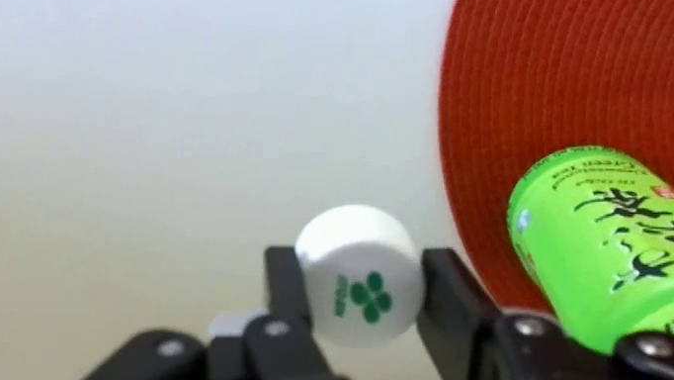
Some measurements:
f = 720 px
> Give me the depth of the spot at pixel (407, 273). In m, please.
It's 0.162 m away.
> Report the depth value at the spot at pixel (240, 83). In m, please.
0.355 m or so.
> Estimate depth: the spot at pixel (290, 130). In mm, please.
361 mm or so.
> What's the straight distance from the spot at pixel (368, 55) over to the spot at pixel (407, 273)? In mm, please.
Best guess: 202 mm.
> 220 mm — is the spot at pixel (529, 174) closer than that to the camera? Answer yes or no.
no
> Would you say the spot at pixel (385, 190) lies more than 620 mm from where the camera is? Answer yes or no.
no
